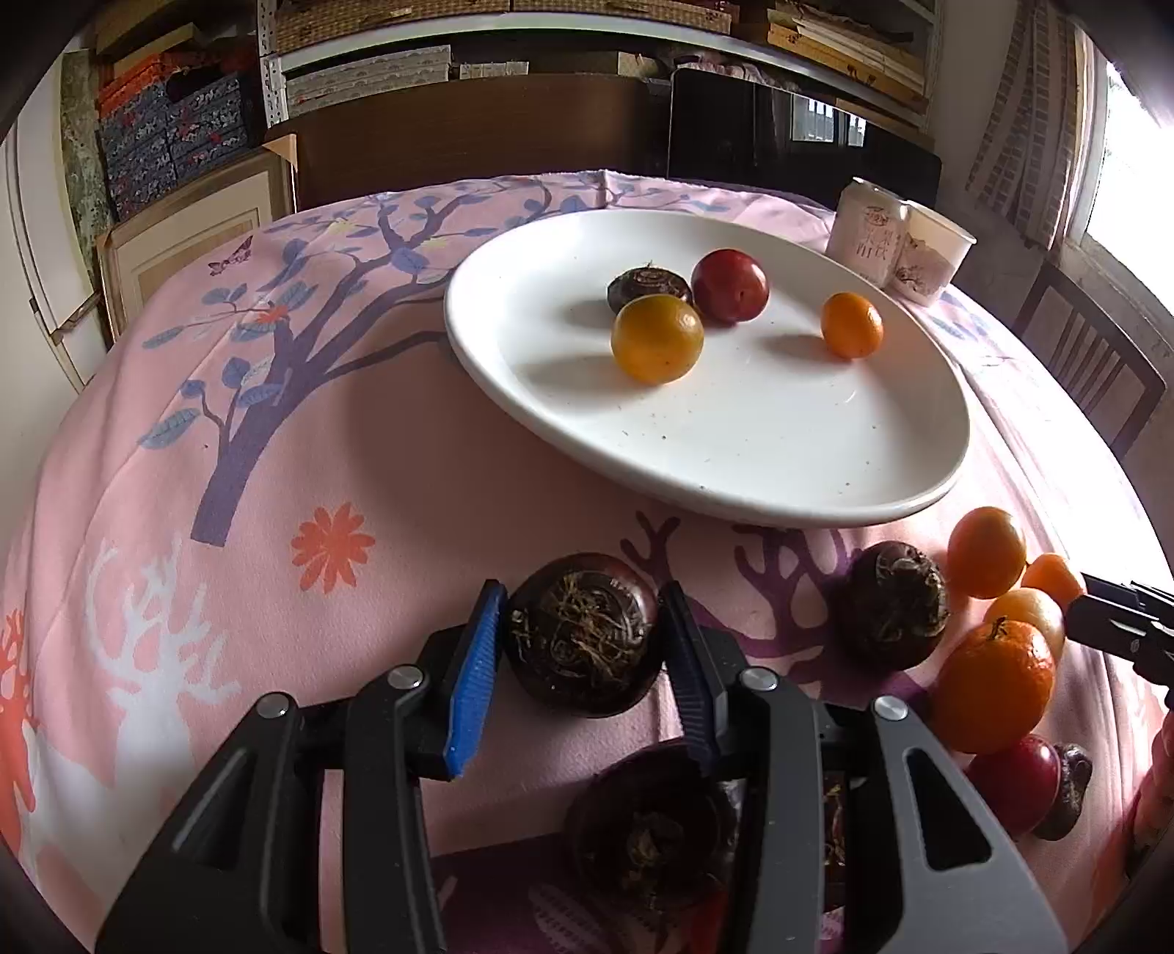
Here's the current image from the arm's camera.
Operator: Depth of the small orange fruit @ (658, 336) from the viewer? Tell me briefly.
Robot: 16.0 cm.
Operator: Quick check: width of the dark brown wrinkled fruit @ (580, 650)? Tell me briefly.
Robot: Close to 3.7 cm.
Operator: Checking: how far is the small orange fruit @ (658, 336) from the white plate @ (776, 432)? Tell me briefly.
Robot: Straight line: 6.2 cm.
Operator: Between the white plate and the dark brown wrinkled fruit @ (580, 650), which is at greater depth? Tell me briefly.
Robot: The white plate is farther.
